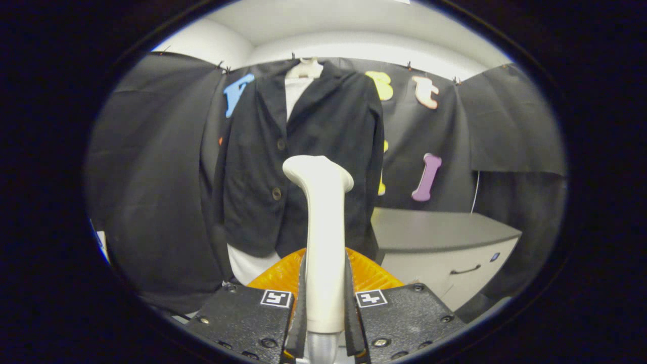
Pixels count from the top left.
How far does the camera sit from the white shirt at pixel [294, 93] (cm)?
Maybe 15.1 cm.
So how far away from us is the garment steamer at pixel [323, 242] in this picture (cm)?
About 9.8 cm.
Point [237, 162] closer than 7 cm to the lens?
no
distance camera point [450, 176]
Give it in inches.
Maybe 13.0 in.
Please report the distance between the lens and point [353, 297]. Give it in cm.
I'd estimate 6.4 cm.
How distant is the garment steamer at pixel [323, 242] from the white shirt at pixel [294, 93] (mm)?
Estimated: 170 mm.
